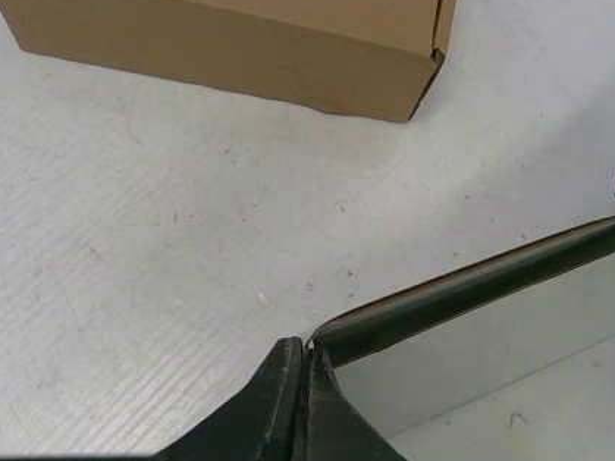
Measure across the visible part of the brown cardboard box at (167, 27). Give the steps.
Physical span ≈ 18.2 cm
Edge pixels: (11, 27), (449, 27)
Apparent span = 449 − 11 = 438 px
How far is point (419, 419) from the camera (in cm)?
14.9
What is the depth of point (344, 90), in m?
0.247
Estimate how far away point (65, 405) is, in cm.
22.2
